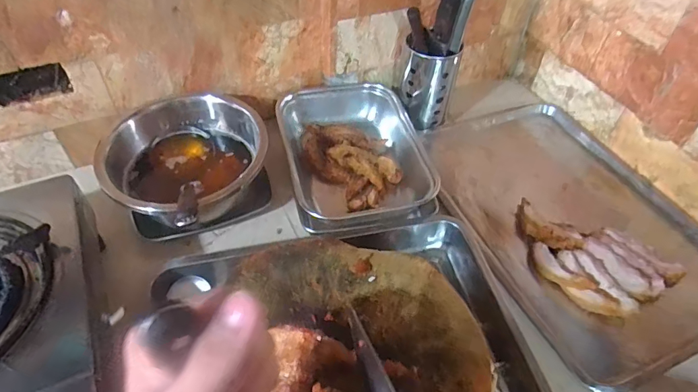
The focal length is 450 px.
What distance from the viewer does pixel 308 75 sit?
79.6 centimetres

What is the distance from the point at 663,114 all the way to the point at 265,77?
640 mm

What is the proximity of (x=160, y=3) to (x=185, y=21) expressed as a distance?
42mm

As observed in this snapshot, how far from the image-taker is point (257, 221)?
0.68 metres

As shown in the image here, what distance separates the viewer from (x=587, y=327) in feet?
1.99

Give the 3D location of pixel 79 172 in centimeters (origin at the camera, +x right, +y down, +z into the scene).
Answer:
(-44.5, -3.8, 74.3)

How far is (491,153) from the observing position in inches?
31.88

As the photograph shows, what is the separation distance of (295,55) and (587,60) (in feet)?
1.67

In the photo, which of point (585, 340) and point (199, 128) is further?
point (199, 128)

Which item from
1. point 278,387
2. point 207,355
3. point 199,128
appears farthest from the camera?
point 199,128

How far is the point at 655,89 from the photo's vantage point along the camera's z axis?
0.70 m

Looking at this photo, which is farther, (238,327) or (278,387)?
(278,387)

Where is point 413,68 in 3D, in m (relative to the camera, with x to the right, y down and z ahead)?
(0.107, -0.213, 0.747)

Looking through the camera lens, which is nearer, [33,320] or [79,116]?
[33,320]

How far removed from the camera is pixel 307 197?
71.1 centimetres

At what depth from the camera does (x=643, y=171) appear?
2.482 ft

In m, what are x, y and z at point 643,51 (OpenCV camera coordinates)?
(0.456, -0.224, 0.695)

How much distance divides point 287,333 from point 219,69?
0.48 metres

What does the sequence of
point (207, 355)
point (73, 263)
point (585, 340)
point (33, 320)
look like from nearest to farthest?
point (207, 355) → point (33, 320) → point (73, 263) → point (585, 340)

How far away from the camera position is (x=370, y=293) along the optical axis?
0.53 meters

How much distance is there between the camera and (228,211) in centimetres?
65.5

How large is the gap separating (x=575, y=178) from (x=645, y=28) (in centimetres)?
24.8

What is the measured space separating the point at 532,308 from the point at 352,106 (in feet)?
1.49
